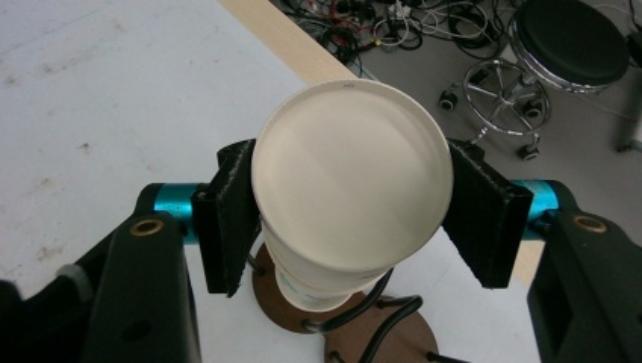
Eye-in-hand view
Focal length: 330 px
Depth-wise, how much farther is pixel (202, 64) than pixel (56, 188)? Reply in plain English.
My estimate is 8.0 centimetres.
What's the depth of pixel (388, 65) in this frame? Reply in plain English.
Looks like 133.9 centimetres.
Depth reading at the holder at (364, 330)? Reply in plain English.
That's 30.4 centimetres.
